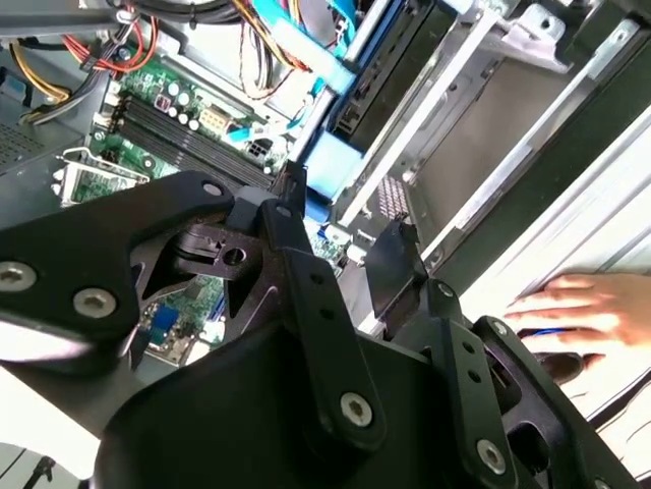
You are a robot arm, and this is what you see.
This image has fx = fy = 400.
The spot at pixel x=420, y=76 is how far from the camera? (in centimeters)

16.7 cm

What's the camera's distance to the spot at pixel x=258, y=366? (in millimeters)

70 mm

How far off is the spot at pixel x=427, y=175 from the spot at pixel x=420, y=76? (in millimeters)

156 mm

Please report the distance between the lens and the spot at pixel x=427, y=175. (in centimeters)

31.6 cm

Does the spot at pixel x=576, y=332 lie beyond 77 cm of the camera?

No

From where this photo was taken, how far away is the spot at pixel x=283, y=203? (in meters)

0.118 m

